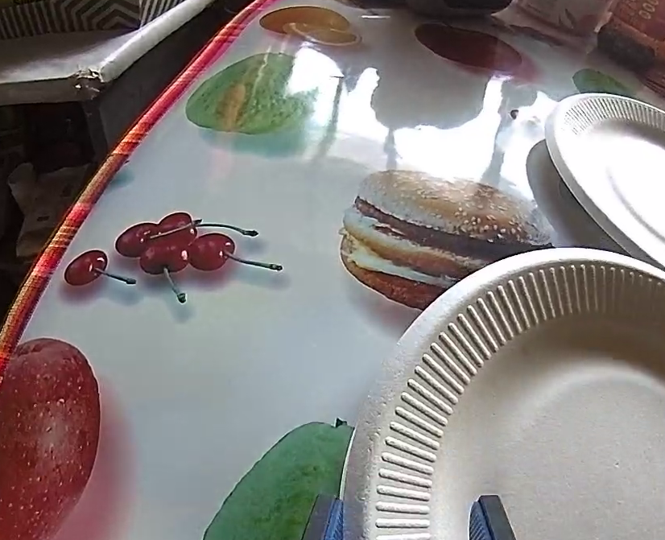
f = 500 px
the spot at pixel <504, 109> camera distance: 0.281 m
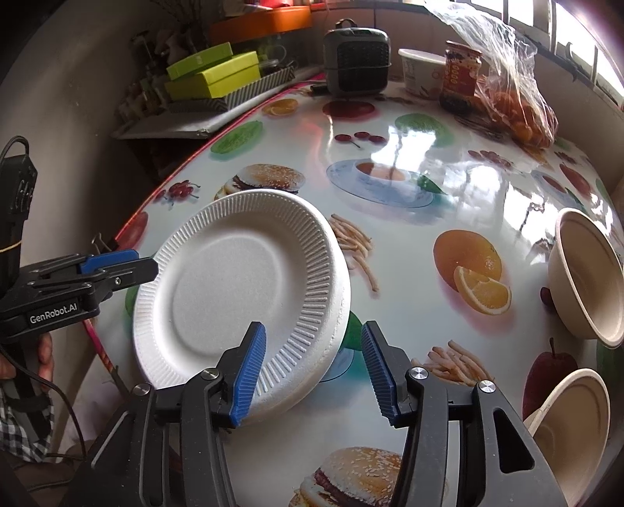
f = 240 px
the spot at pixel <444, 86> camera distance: 0.276 m
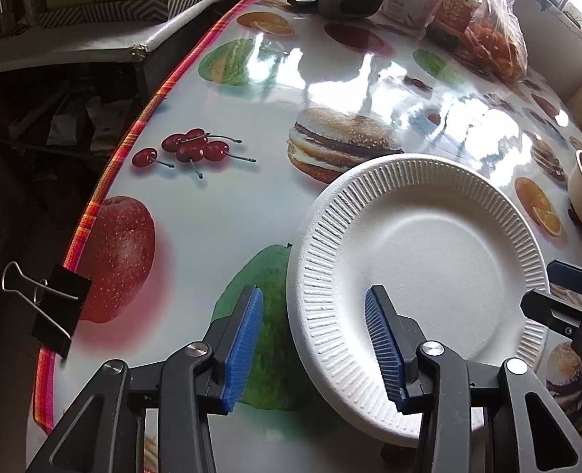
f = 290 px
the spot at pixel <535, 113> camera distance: 0.338 m
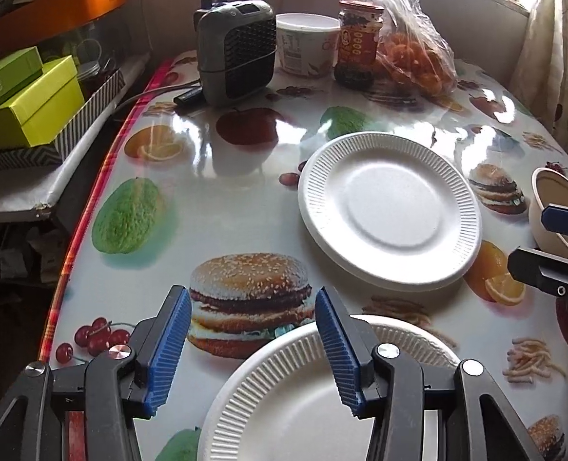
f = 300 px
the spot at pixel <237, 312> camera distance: 0.203 m
